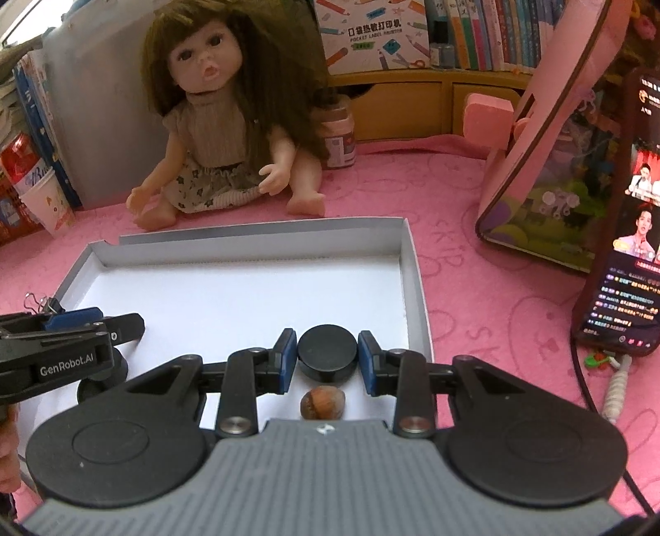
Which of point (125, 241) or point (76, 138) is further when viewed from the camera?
point (76, 138)

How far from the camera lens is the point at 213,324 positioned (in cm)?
19.9

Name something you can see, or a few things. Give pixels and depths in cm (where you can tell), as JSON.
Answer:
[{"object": "hazelnut", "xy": [323, 403], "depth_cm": 13.9}, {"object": "pink stand", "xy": [549, 144], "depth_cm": 13.8}, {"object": "phone", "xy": [623, 231]}]

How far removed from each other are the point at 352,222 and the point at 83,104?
42.8cm

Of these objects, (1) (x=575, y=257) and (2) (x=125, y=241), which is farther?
(2) (x=125, y=241)

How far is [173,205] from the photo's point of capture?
0.298m

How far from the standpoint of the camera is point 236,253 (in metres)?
0.231

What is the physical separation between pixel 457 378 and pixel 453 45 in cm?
34.5

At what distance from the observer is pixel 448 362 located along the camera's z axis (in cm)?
16.0

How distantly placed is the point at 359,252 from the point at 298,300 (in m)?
0.055

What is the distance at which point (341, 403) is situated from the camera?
14.3 centimetres

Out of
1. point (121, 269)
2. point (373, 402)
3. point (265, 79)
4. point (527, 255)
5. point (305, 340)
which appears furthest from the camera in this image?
point (121, 269)

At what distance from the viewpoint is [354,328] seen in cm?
18.3

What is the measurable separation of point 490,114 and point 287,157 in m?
0.169

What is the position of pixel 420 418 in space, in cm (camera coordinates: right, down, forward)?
(2.1, 3.4, 5.9)

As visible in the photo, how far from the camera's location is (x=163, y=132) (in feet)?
1.084

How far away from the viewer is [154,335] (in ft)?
0.647

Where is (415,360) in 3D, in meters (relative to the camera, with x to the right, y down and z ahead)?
(0.028, 0.031, 0.091)
